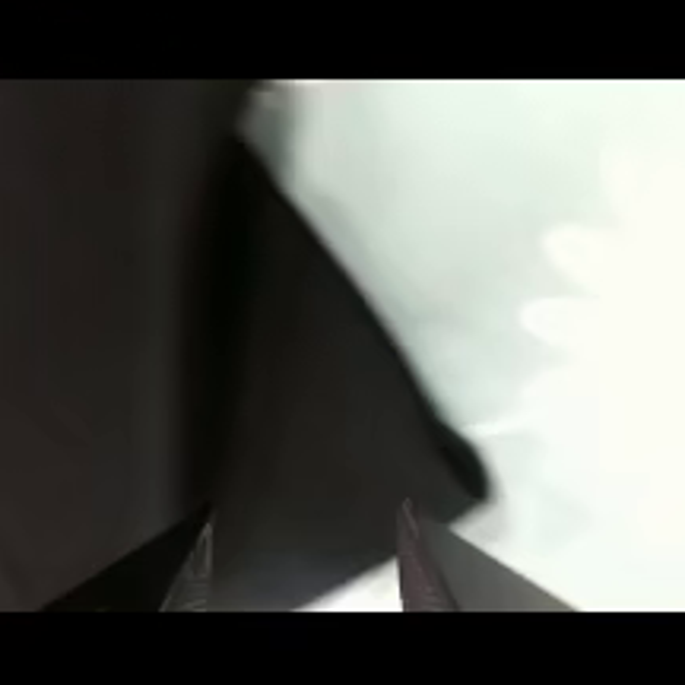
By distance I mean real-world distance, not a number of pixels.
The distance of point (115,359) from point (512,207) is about 169mm.
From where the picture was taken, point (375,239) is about 224mm away.
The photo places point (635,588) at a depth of 220mm.
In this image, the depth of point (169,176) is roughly 250mm.
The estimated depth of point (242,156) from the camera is 235mm.
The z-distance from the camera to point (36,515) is 351mm.
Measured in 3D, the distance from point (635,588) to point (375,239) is 131mm.
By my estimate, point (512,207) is 202mm from the camera.
